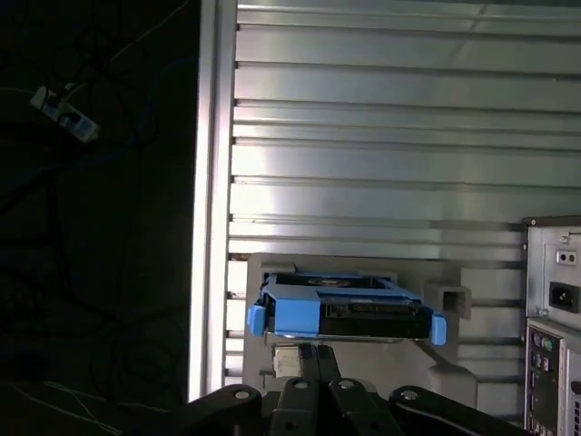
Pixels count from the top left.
Can you tell if the grey holder seen at (447,296) is more than 74 cm away from the camera?
[A] Yes
[B] No
B
Can you tell if the slatted desk seen at (363,136) is more than 60 cm away from the camera?
[A] No
[B] Yes
A
Can you tell if the disk seen at (349,310) is more than 9 cm away from the camera?
[A] Yes
[B] No
A
